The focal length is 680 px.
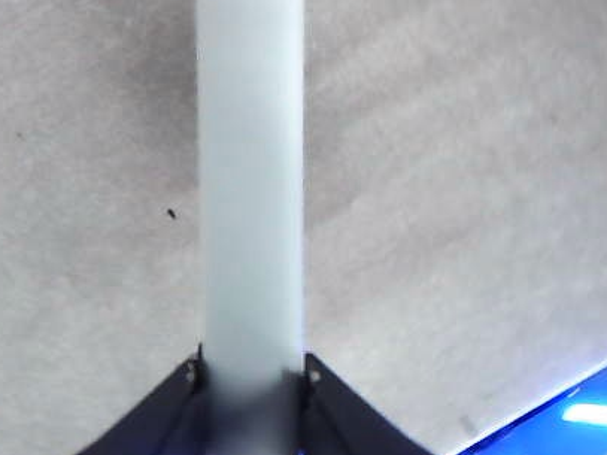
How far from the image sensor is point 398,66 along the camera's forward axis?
317 mm

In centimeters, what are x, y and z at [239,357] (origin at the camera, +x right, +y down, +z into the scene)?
(-1.1, 2.2, 11.3)

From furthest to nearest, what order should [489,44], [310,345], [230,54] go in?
[489,44], [310,345], [230,54]

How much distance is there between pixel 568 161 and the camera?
0.314 m

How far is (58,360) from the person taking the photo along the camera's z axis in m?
0.290

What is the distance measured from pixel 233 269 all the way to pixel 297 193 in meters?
0.016

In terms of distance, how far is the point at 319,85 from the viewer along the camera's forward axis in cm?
31.4

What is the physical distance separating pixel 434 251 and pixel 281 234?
0.671ft

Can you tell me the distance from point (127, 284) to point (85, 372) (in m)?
0.042

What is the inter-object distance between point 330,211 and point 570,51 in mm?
132

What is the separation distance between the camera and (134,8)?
0.316 metres

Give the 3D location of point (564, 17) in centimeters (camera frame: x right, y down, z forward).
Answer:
(11.9, -9.6, 32.4)

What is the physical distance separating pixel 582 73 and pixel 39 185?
252 millimetres

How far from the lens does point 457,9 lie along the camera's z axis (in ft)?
1.059

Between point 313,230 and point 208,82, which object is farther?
point 313,230

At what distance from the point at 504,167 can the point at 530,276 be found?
0.163 feet

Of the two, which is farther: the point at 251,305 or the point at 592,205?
the point at 592,205

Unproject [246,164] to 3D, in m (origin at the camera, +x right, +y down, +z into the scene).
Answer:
(-0.009, -0.010, 0.109)

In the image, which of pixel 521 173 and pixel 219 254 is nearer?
pixel 219 254

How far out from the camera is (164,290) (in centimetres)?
29.7

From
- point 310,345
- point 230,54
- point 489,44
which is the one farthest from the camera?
point 489,44

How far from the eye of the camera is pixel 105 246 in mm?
298

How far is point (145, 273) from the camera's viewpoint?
0.297 metres
